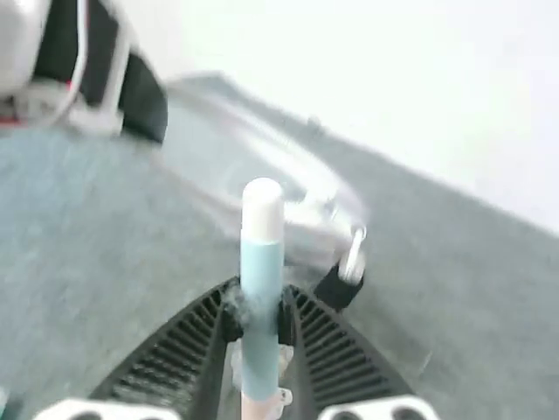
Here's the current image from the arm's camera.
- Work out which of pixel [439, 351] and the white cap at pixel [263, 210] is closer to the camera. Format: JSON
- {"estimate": "white cap at pixel [263, 210]"}
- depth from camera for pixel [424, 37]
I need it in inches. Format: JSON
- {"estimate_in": 15.6}
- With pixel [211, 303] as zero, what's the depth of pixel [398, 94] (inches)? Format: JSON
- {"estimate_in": 12.9}
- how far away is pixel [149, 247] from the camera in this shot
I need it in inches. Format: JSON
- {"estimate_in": 13.4}
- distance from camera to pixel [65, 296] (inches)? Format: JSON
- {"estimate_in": 11.8}
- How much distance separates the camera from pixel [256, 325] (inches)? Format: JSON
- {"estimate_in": 4.8}
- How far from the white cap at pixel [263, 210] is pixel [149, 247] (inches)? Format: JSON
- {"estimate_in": 10.0}
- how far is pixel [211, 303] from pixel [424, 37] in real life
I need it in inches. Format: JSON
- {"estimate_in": 15.0}
